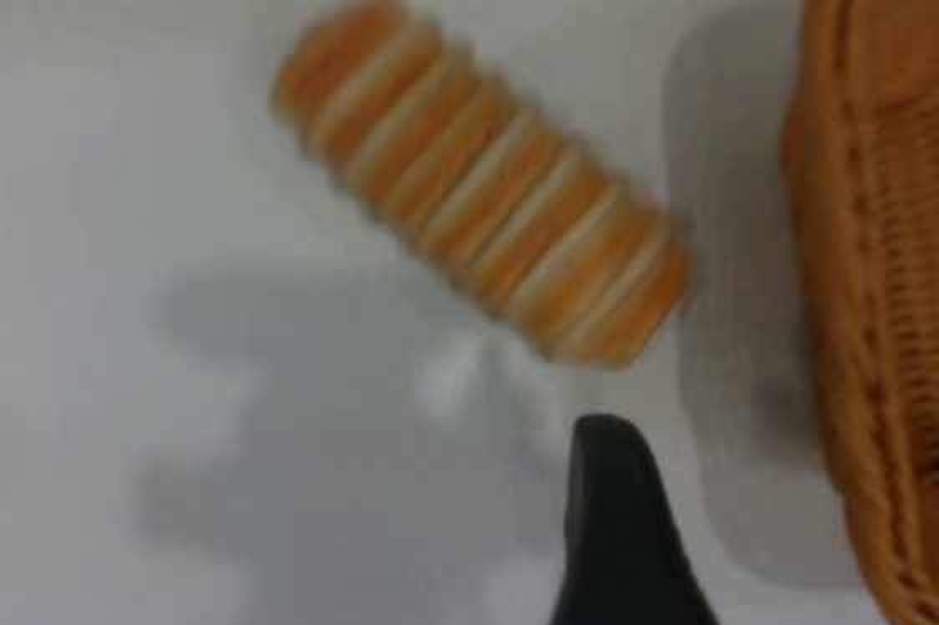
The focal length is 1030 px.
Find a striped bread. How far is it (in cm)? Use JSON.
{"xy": [499, 199], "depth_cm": 28.8}
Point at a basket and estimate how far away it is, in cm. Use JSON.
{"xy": [862, 116], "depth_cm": 26.5}
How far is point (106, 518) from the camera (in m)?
0.302
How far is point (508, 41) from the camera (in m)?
0.344
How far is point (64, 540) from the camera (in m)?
0.299
